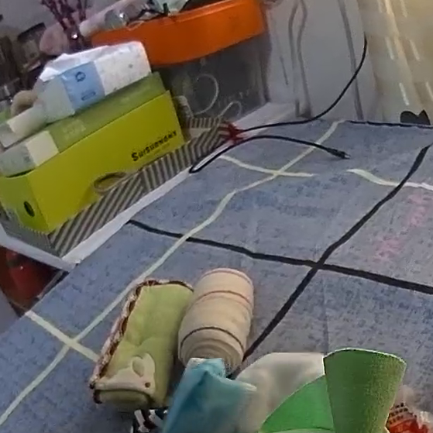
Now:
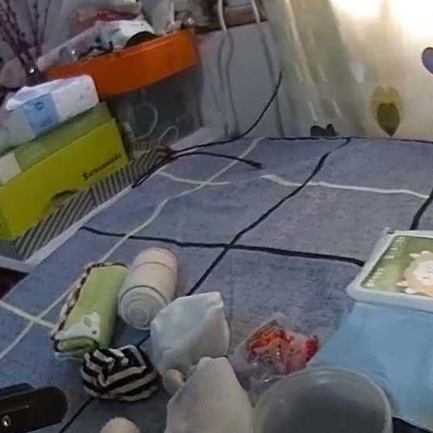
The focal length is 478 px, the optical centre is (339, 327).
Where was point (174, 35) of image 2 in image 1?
out of view
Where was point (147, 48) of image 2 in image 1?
[207, 12]
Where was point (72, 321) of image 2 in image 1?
[118, 365]
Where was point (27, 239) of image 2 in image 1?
[64, 233]
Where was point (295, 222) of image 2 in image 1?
[399, 237]
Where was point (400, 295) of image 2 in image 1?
out of view
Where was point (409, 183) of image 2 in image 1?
out of view
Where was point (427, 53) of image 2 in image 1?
out of view
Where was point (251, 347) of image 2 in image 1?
out of view
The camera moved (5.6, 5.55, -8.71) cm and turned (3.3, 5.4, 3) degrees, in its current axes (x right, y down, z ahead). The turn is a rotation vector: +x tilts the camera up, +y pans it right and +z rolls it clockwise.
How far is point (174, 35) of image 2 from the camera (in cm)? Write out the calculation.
Same point in image 1: out of view, so can't triangulate
Depth by eye ≈ 70.2 cm
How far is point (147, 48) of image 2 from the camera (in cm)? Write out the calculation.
Same point in image 1: (207, 12)
Lens distortion: too large to triangulate
Depth by eye ≈ 65.9 cm
